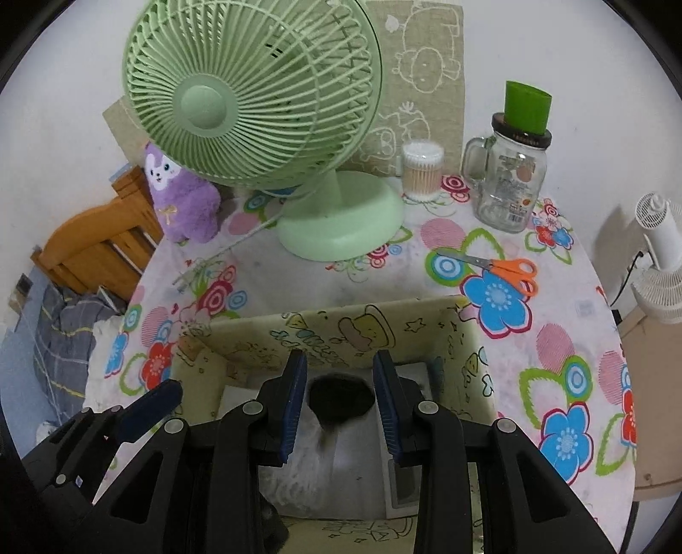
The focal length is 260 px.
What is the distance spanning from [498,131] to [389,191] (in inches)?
6.57

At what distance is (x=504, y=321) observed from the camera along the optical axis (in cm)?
22.3

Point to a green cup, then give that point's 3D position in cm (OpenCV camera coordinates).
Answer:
(527, 108), at (18.3, -17.8, 15.7)

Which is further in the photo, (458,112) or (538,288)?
(458,112)

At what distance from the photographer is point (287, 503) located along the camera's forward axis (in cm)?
15.0

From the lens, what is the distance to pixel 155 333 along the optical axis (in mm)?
294

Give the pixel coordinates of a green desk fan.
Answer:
(341, 226)

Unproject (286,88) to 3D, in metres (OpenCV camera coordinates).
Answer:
(-0.030, -0.114, 0.113)

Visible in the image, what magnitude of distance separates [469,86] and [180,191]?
43.8 cm

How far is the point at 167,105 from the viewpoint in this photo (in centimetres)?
11.7

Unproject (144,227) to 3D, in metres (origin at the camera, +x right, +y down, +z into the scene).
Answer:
(-0.415, -0.137, 0.436)

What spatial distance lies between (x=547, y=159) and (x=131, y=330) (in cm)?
59.4

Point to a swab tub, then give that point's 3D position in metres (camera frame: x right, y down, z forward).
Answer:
(422,171), at (0.106, -0.154, 0.297)

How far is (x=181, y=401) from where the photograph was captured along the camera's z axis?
14.1 centimetres

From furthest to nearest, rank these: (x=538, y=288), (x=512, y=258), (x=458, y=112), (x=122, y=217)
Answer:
1. (x=122, y=217)
2. (x=458, y=112)
3. (x=512, y=258)
4. (x=538, y=288)

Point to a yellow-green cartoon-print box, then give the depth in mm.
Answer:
(341, 311), 152 mm

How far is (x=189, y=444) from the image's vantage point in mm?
60

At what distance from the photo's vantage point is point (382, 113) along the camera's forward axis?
304 mm

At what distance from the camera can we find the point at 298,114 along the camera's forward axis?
130 millimetres

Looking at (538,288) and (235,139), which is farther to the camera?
(538,288)

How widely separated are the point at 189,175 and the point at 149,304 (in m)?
0.203
